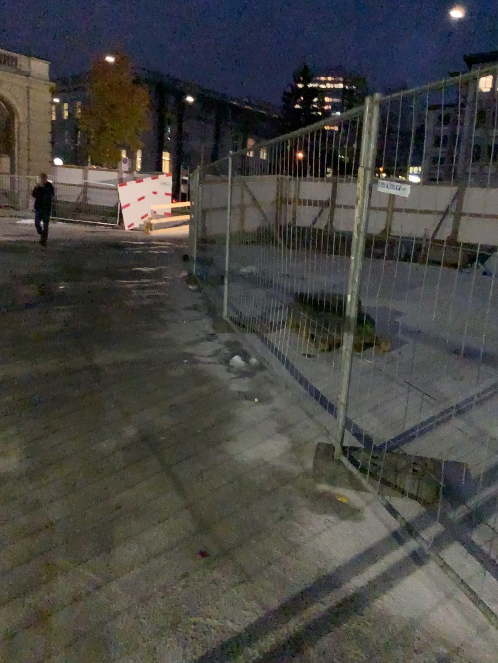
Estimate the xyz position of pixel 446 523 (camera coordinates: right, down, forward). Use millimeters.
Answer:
(930, 936, 2588)

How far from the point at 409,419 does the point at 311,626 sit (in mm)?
2102

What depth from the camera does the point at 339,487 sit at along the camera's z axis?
292 cm

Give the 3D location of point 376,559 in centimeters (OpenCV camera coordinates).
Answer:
(55, 100, 235)

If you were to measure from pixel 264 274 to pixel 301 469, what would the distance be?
2.12 m

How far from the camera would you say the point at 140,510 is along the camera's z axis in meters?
2.62

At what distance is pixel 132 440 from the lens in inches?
132

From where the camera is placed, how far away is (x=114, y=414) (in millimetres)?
3705

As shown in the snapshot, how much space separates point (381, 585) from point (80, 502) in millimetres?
1426

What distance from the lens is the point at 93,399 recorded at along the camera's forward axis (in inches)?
156

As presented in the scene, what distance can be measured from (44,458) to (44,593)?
111 cm

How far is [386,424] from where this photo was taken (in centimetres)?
376

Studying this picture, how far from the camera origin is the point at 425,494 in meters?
2.80

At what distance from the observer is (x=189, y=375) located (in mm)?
4531

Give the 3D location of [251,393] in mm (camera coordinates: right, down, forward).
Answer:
(28, 534, 4227)

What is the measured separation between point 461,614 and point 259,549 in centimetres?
83

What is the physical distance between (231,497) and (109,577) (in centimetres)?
78

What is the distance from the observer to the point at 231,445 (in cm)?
336
